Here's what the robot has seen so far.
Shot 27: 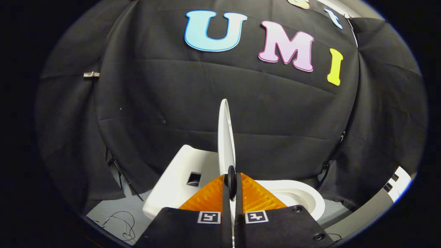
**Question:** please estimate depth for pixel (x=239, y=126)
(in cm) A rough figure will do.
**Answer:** 73 centimeters.

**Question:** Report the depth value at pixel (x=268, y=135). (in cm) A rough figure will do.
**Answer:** 76 centimeters.

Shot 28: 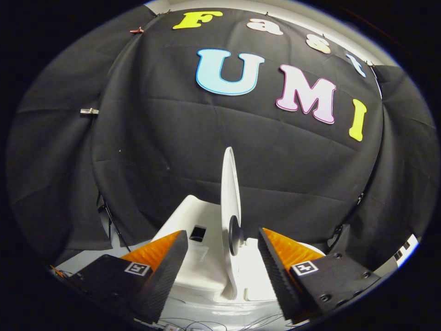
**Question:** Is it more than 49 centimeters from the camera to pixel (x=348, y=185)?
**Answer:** Yes.

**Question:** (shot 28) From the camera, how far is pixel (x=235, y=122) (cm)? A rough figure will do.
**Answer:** 65 centimeters.

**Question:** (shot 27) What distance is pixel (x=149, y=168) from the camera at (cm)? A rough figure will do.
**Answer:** 79 centimeters.

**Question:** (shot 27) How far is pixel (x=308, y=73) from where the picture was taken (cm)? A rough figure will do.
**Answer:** 64 centimeters.

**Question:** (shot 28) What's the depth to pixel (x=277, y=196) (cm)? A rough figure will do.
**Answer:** 75 centimeters.

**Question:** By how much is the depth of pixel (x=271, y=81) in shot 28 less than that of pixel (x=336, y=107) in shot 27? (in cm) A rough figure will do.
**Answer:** 12 centimeters.

